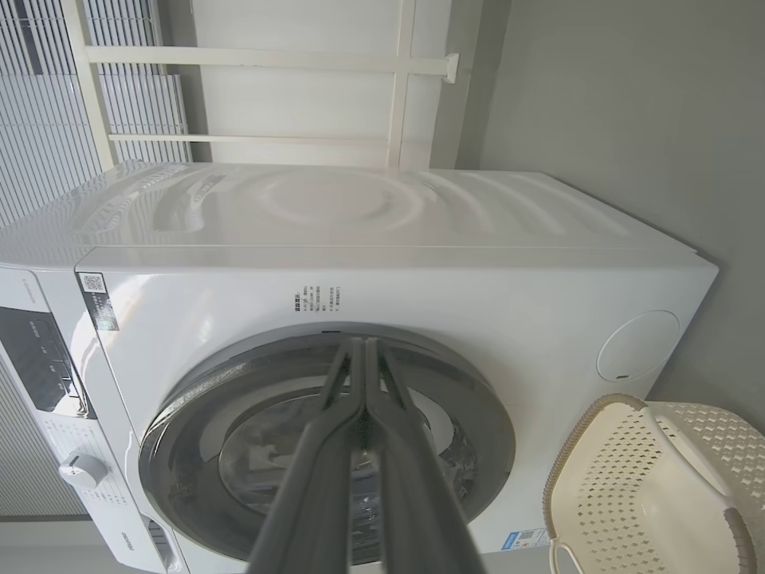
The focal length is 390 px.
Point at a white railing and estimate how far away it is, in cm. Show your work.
Position in the image: (398, 64)
Opposite edges: (80, 85), (406, 85)
Size in pixels = 406 - 80 = 326 px
True size ≈ 90.1 cm
Distance = focal length · true size / size in pixels = 390 · 90.1 / 326 = 107.8 cm
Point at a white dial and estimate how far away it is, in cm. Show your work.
Position in the image: (84, 469)
Opposite edges: (64, 461), (101, 480)
Size in pixels = √((101 - 64)² + (480 - 461)²) = 42 px
True size ≈ 5.3 cm
Distance = focal length · true size / size in pixels = 390 · 5.3 / 42 = 49.2 cm
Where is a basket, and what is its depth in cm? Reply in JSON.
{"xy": [675, 447], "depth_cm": 38.4}
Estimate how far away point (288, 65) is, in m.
1.136
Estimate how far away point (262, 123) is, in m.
1.272
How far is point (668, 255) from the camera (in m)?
0.461
